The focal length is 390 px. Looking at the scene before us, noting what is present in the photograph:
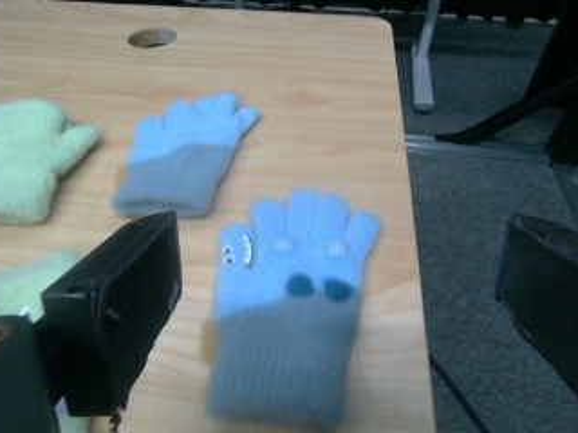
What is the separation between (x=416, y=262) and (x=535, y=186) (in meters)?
1.12

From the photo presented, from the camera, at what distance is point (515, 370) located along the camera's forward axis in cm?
76.7

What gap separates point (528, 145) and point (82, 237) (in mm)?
1353

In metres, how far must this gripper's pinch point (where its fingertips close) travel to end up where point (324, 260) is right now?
0.09

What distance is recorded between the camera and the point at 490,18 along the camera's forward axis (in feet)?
6.18

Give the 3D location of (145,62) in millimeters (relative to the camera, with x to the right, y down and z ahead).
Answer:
(-136, -147, 375)

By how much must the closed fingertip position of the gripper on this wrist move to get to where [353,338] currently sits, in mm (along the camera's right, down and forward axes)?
(18, 50, 68)

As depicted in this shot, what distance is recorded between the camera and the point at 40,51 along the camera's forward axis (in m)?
0.39

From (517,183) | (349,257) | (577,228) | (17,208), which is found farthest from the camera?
(517,183)

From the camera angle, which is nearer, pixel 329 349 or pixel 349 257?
pixel 329 349

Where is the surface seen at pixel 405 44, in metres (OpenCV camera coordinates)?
(0.519, -0.768, 1.727)

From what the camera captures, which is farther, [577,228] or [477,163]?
[477,163]

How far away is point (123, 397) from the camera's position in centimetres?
6.9

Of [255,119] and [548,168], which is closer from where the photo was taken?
[255,119]

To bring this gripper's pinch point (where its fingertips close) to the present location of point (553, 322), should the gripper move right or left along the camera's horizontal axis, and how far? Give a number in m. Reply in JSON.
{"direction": "right", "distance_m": 0.038}

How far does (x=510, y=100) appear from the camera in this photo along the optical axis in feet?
4.67

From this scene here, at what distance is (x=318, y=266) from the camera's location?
202mm

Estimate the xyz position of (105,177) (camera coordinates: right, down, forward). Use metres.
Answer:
(-0.122, -0.026, 0.265)

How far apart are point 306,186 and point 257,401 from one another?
14.0 centimetres

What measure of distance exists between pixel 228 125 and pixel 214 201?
67mm

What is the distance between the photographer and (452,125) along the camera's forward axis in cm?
131.4

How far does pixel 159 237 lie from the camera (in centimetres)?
8.2

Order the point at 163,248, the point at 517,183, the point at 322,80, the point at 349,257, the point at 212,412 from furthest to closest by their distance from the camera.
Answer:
the point at 517,183, the point at 322,80, the point at 349,257, the point at 212,412, the point at 163,248

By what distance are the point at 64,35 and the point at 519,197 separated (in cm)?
112.8

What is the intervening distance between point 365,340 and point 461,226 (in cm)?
93.5

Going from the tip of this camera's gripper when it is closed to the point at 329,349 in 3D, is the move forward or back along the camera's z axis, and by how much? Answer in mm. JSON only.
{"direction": "forward", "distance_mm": 57}

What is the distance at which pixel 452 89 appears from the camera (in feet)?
4.83
